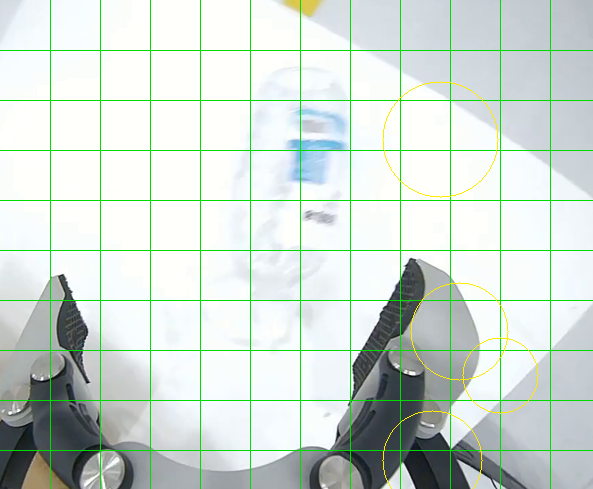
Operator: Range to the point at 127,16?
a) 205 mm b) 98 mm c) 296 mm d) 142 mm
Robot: c
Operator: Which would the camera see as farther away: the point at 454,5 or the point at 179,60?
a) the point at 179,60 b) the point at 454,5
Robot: b
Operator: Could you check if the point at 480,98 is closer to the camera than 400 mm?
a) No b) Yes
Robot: a
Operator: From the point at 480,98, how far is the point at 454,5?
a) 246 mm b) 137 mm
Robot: a
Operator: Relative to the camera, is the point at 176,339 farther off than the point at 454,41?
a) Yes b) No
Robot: b
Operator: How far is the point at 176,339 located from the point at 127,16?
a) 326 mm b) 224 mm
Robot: a
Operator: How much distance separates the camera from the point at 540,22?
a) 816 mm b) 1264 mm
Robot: a
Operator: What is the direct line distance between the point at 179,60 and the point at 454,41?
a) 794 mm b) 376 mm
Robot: a
